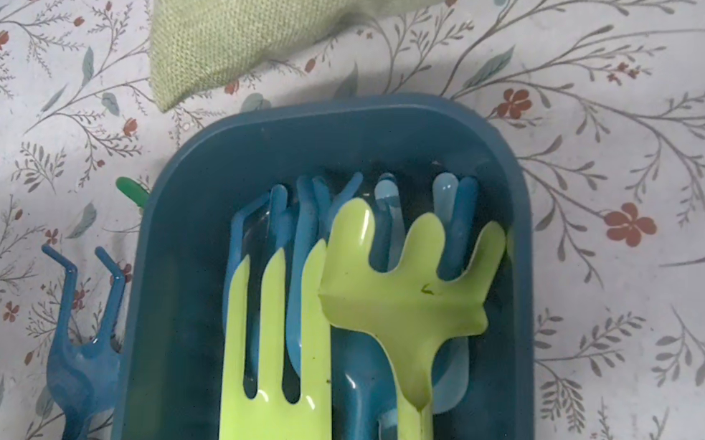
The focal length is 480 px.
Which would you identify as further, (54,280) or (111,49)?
(111,49)

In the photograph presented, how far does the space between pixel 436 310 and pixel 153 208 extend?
13.1 cm

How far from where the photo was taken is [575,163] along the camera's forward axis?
0.23 meters

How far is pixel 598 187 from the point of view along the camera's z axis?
22.3 centimetres

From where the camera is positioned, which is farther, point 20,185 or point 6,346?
point 20,185

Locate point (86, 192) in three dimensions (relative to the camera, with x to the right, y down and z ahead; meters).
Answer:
(-0.179, -0.016, 0.322)

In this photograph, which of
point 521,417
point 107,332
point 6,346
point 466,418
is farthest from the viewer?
point 6,346

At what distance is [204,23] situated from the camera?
0.707 ft

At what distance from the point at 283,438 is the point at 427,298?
0.08m

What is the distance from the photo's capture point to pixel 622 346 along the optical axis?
0.20 m

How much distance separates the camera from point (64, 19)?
1.234 feet

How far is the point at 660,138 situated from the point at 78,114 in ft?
1.16

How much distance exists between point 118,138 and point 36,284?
0.349 feet

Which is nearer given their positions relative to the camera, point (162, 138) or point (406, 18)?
point (406, 18)

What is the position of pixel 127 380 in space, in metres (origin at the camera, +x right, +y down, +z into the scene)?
(-0.096, 0.064, 0.196)

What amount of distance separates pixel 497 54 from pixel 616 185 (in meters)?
0.09

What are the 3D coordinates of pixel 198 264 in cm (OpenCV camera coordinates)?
(-7.7, 2.1, 23.8)

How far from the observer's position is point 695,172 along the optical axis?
213 millimetres

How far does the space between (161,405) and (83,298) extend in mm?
126

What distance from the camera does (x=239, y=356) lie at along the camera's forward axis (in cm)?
21.4

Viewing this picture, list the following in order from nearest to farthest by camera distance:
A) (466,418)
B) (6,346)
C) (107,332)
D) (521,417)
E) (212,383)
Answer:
(521,417) < (466,418) < (212,383) < (107,332) < (6,346)

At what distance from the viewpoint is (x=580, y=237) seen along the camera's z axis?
0.22 metres

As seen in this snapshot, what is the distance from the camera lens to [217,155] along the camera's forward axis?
224mm
